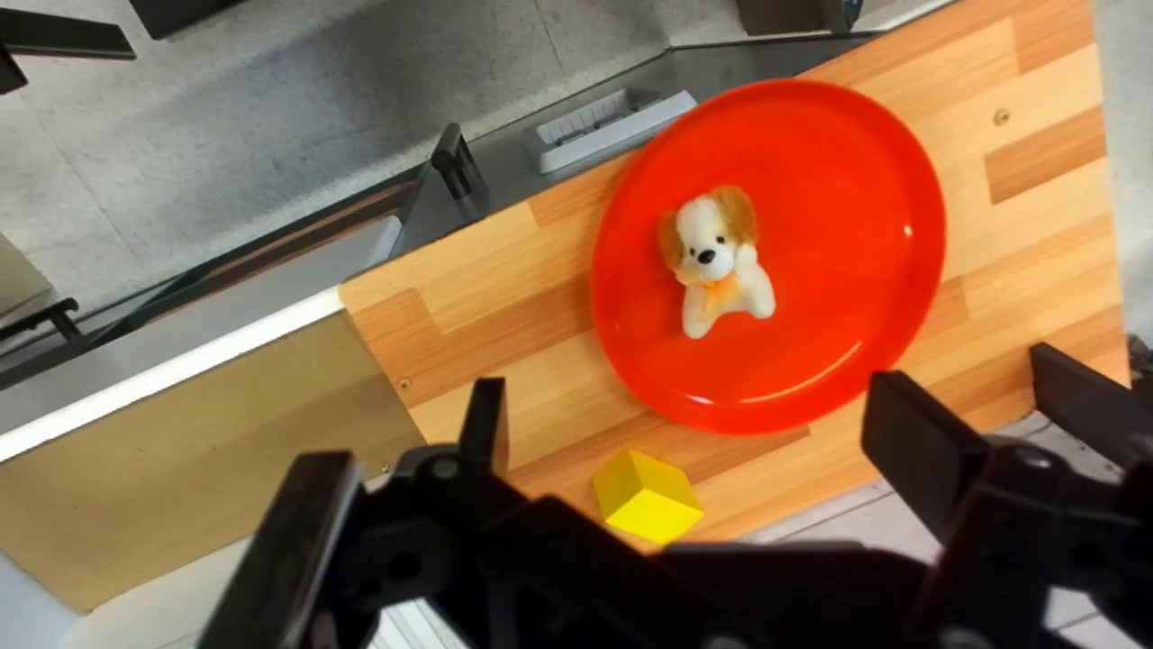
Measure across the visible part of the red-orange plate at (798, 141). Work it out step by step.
Actual size ≈ 17.4 cm
Edge pixels: (621, 376), (914, 138)
Size in pixels = √((914 - 621)² + (376 - 138)²) = 377 px
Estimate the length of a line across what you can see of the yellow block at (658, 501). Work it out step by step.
Actual size ≈ 6.3 cm
Edge pixels: (594, 476), (699, 518)
Size in pixels = √((699 - 594)² + (518 - 476)²) = 113 px
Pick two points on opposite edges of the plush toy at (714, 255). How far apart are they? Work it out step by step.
Actual size ≈ 5.3 cm
Edge pixels: (699, 197), (730, 312)
Size in pixels = √((730 - 699)² + (312 - 197)²) = 119 px
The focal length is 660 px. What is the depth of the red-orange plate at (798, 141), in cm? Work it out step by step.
Depth = focal length · actual size / size in pixels = 660 · 17.4 / 377 = 30.5 cm
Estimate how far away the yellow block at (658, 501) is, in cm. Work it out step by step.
Depth = focal length · actual size / size in pixels = 660 · 6.3 / 113 = 36.8 cm
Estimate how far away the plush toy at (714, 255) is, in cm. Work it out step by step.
Depth = focal length · actual size / size in pixels = 660 · 5.3 / 119 = 29.4 cm
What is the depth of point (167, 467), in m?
0.450
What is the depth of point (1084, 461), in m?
0.338
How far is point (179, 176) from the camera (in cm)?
81.7
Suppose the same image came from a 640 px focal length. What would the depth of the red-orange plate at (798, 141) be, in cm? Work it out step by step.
Depth = focal length · actual size / size in pixels = 640 · 17.4 / 377 = 29.5 cm
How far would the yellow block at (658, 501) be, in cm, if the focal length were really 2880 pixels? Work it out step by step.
Depth = focal length · actual size / size in pixels = 2880 · 6.3 / 113 = 160.6 cm
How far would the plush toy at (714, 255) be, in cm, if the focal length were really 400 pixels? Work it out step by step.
Depth = focal length · actual size / size in pixels = 400 · 5.3 / 119 = 17.8 cm
